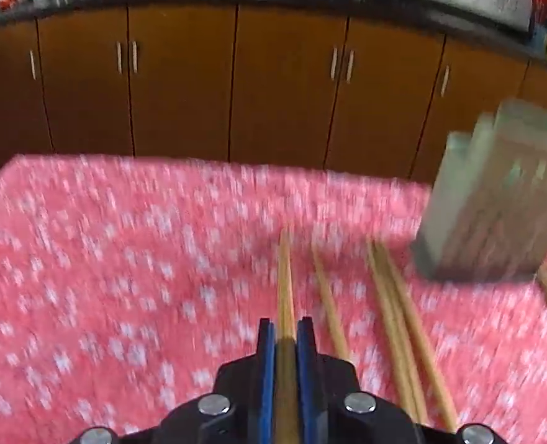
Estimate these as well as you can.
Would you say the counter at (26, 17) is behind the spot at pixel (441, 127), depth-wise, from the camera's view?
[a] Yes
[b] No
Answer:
b
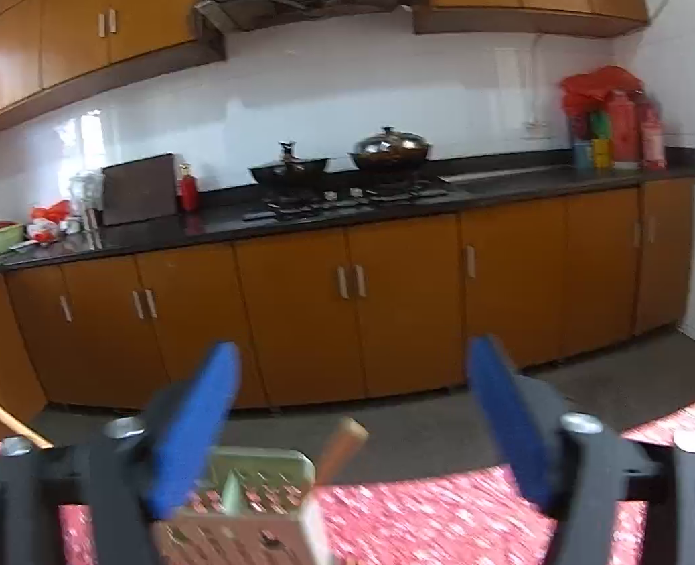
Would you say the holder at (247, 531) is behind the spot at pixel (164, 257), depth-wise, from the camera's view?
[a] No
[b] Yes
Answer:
a
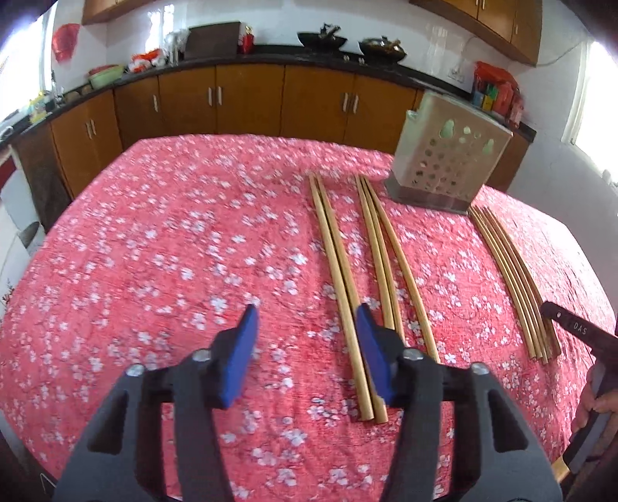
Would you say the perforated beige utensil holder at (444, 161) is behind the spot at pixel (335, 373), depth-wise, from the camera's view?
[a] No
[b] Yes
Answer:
b
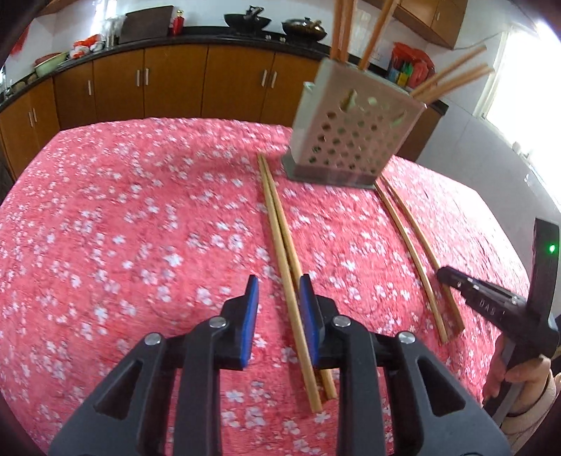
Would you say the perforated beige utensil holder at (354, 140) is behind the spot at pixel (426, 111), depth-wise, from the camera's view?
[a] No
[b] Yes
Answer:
a
